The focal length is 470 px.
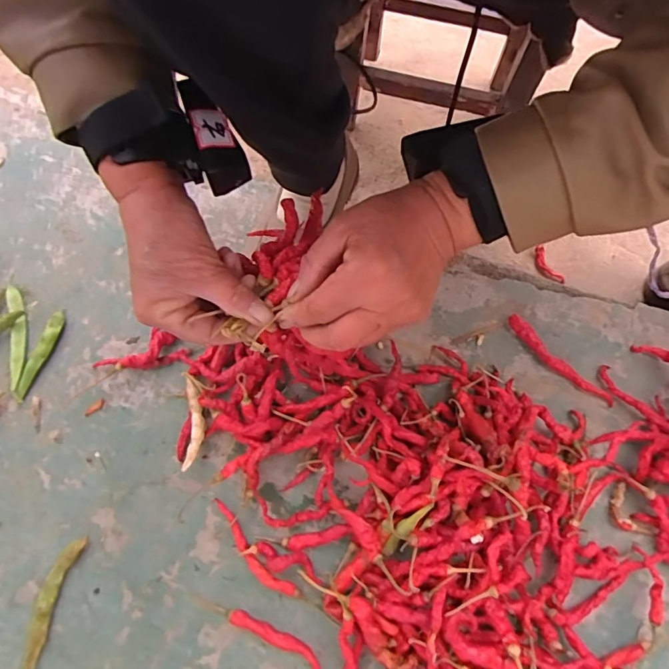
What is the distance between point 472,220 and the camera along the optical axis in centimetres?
27.5

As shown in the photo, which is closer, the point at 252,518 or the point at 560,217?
the point at 560,217

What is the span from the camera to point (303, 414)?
437mm

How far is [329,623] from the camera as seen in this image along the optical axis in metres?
0.392

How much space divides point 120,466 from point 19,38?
0.343 m

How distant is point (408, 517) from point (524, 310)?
0.241 m

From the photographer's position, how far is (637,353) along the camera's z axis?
0.465m

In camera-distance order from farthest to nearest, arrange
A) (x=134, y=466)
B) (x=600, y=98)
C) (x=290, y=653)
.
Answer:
(x=134, y=466) > (x=290, y=653) > (x=600, y=98)

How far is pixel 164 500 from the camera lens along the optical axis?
43.3cm

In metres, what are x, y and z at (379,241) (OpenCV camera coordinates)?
(0.024, -0.050, 0.254)

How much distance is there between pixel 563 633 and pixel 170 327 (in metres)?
0.382

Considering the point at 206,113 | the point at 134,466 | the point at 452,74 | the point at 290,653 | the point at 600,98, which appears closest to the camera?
the point at 600,98

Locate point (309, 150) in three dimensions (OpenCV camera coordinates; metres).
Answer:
(-0.019, -0.140, 0.358)

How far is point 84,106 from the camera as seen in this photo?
262 millimetres

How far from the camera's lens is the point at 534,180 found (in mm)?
252

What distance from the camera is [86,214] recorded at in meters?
0.543

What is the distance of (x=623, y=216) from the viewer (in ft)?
0.843

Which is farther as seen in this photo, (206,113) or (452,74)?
(452,74)

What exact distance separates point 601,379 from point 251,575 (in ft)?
1.216

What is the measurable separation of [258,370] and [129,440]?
142 millimetres

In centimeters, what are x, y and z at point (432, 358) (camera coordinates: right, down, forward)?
(9.8, 2.4, 46.9)

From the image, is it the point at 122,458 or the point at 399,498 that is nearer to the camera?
the point at 399,498

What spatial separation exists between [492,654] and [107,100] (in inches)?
17.63
